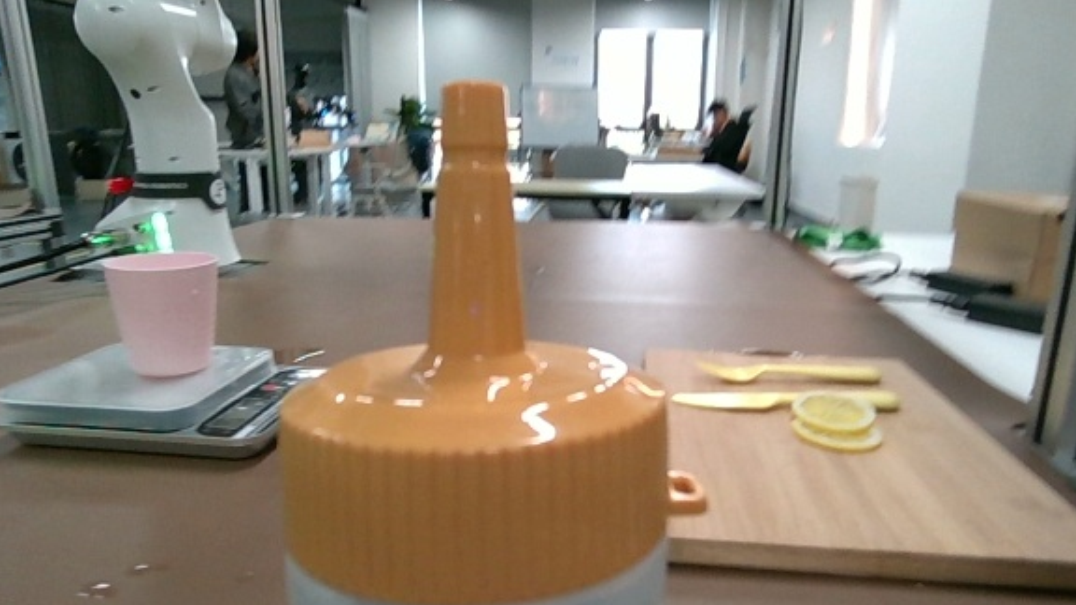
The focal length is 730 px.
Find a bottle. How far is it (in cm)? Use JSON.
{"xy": [481, 492], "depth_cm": 7.9}
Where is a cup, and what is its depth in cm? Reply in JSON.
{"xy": [161, 292], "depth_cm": 50.5}
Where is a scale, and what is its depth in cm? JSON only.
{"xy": [219, 411], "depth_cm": 51.4}
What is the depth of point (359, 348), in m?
0.73
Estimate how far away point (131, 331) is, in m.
0.51
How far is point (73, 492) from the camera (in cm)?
44.2
